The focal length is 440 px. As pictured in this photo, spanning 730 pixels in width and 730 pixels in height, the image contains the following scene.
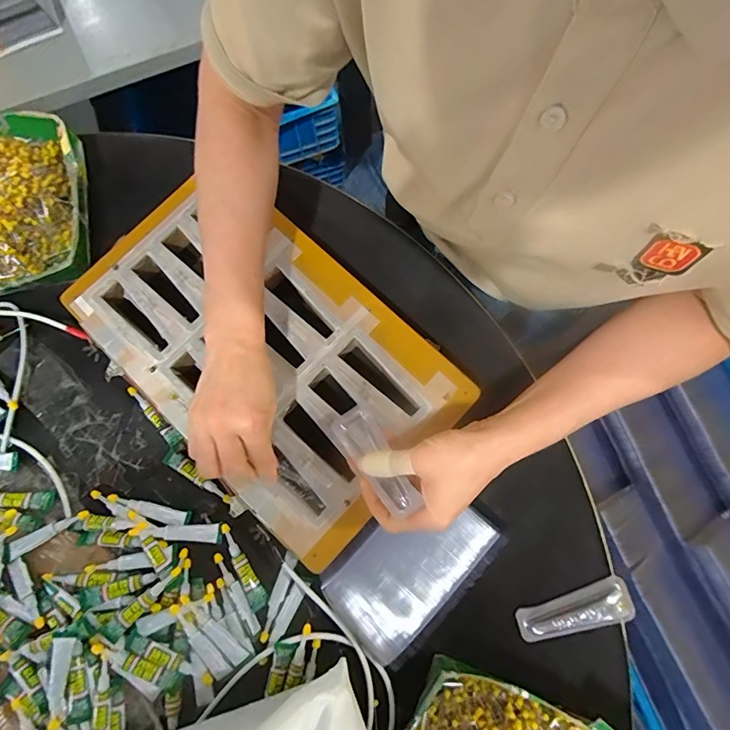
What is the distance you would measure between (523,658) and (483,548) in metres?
0.101

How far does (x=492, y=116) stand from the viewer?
0.215 metres

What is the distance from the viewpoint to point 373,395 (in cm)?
41.7

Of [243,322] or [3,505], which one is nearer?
[243,322]

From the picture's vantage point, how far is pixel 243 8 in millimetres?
263

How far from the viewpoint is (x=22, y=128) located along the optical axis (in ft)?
1.641

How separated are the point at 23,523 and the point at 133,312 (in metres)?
0.231

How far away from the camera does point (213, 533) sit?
0.427m

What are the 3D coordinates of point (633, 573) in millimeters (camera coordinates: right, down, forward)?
(322, 250, 523)

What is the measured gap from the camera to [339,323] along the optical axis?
0.431 meters

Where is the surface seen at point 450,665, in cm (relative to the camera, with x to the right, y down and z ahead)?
(7.5, 26.3, 38.1)

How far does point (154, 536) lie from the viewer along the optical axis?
16.47 inches

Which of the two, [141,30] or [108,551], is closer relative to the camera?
[108,551]

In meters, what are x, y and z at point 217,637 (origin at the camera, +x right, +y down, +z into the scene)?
(-0.134, 0.249, 0.398)

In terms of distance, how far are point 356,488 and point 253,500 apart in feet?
0.312

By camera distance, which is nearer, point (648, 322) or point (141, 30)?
point (648, 322)

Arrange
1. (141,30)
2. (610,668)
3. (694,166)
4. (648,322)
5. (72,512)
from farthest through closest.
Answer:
(141,30), (72,512), (610,668), (648,322), (694,166)

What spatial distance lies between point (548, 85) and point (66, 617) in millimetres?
541

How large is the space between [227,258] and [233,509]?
229 mm

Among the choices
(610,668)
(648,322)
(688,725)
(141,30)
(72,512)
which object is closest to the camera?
(648,322)

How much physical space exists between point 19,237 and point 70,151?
0.111 meters

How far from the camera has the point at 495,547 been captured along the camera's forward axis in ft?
1.298

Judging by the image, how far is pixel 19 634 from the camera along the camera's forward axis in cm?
39.8
